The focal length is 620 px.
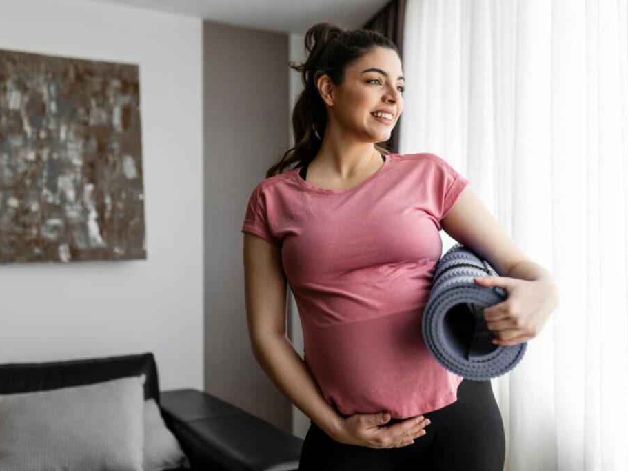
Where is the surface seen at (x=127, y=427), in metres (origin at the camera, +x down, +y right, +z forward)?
(0.71, -0.70, 2.31)

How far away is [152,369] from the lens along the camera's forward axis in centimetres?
268

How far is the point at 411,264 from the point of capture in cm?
105

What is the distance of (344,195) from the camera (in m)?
1.09

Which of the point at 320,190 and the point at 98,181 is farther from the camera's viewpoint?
the point at 98,181

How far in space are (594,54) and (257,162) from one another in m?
2.00

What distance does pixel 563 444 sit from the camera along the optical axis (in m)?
1.72

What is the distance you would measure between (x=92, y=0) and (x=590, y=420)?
106 inches

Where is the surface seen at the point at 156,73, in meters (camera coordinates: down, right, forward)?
(-0.80, -0.78, 3.05)

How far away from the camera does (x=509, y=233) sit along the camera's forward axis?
77.9 inches

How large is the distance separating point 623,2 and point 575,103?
0.91 ft

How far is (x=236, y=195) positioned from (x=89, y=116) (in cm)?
83

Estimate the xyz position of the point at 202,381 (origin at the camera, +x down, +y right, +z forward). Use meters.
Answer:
(0.75, -0.57, 3.18)

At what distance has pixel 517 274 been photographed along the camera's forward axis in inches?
38.6

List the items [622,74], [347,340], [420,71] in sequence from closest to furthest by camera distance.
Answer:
[347,340] → [622,74] → [420,71]

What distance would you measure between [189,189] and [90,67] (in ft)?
2.40

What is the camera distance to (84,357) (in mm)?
2872

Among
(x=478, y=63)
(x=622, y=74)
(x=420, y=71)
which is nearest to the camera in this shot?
(x=622, y=74)

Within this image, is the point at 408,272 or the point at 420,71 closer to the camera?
the point at 408,272

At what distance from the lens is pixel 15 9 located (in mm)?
2734

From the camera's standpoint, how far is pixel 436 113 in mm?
2505

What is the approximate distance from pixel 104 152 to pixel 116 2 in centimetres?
73

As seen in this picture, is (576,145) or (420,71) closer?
(576,145)
